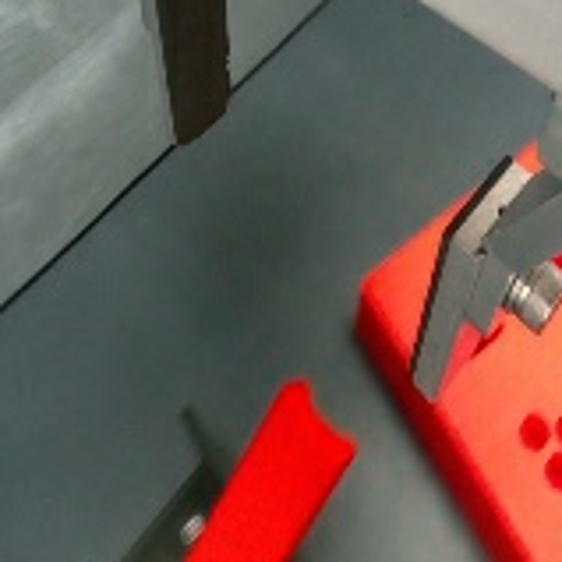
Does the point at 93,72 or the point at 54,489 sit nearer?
the point at 54,489

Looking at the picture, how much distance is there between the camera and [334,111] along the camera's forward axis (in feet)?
1.50

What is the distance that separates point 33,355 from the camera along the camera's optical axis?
39.0cm

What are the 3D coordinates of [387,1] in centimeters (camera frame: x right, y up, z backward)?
(9.4, 18.6, -50.1)

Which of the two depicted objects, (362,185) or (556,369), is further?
(362,185)

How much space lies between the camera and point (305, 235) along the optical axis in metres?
0.42

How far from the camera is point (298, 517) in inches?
9.70

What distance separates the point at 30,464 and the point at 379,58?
36.2 cm

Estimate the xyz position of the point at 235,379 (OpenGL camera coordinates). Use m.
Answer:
(-0.031, -0.051, -0.375)

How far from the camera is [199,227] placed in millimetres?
423

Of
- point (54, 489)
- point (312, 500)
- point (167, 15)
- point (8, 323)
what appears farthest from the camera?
point (8, 323)

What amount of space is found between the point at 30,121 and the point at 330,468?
11.68 inches

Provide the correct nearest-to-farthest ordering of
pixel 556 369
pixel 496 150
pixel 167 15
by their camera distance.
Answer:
pixel 167 15 < pixel 556 369 < pixel 496 150

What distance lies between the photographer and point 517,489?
0.950ft

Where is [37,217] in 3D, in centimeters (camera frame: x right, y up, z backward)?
(-17.9, 3.5, -40.5)

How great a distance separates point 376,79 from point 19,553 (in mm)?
376

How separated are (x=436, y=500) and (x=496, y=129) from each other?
0.759 feet

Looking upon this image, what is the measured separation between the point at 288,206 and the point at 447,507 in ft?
0.65

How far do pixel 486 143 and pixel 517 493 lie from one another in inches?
8.90

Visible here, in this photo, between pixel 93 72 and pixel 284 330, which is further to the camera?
pixel 93 72

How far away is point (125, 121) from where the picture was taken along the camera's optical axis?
0.43 meters

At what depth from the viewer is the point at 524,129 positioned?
44.1 centimetres

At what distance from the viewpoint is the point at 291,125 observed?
45.4 centimetres
